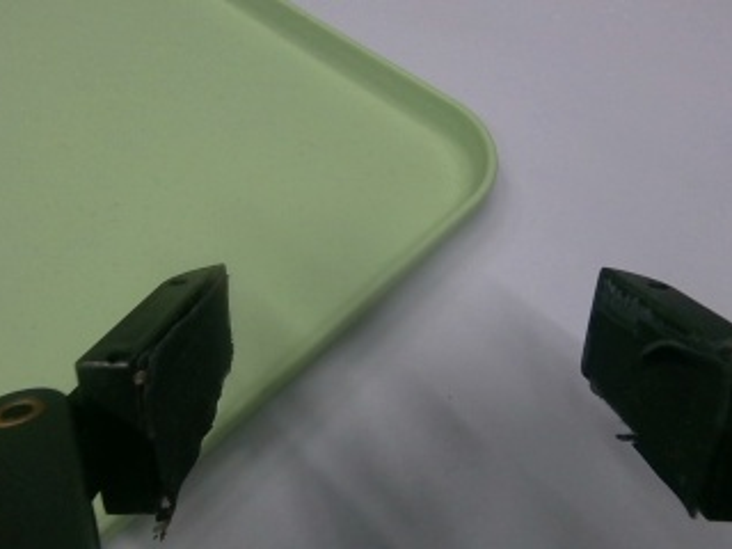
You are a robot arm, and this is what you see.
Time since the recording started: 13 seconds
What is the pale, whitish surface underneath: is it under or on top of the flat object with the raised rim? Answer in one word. Under
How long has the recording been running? The recording has been running for 13 seconds.
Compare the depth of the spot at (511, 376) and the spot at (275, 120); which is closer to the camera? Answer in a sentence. Looking at the spot at (511, 376) and the spot at (275, 120), what sits nearer the lens is the spot at (511, 376).
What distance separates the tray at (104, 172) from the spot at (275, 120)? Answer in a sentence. The spot at (275, 120) lies at a distance from the tray at (104, 172) of about 0.063 metres.
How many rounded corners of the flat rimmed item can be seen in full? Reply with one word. One
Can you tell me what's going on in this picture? A light green tray with a rounded corner rests on a pale surface, with two dark gripper fingers reaching in from the left and right.
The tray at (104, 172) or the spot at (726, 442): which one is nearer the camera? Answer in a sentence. The tray at (104, 172) and the spot at (726, 442) differ in depth, and the closer of them is the spot at (726, 442).
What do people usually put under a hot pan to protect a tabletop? A trivet or heatproof mat
